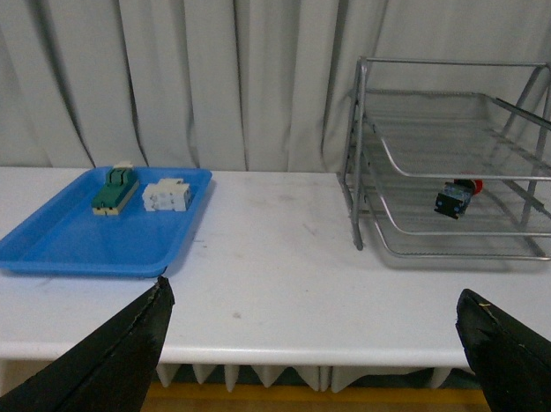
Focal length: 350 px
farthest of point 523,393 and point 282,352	point 282,352
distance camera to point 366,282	47.5 cm
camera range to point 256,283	47.3 cm
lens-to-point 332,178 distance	77.0 cm
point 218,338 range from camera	39.3 cm
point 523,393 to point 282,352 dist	33.4 cm
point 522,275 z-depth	49.3 cm
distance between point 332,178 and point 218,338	47.2 cm
